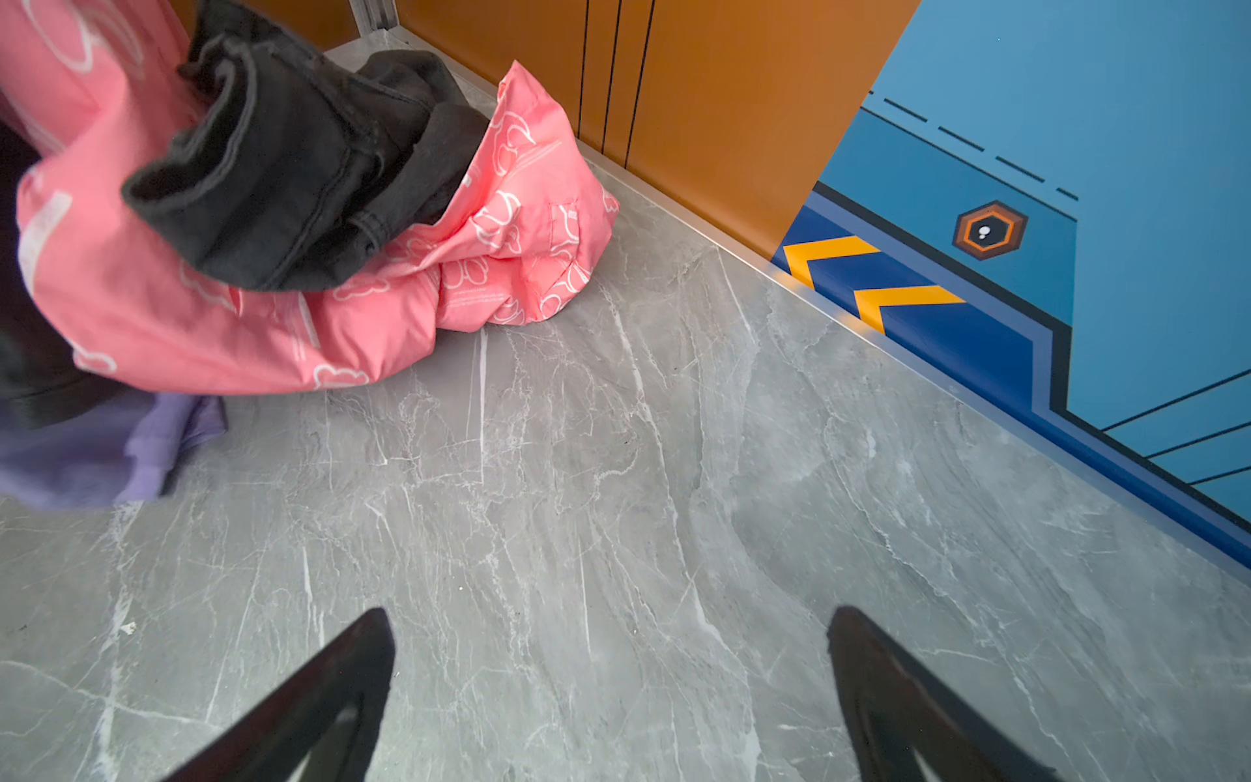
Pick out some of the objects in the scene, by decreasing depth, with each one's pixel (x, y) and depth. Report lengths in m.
1. black denim pants: [300, 167]; 0.220 m
2. pink patterned cloth: [94, 86]; 0.186 m

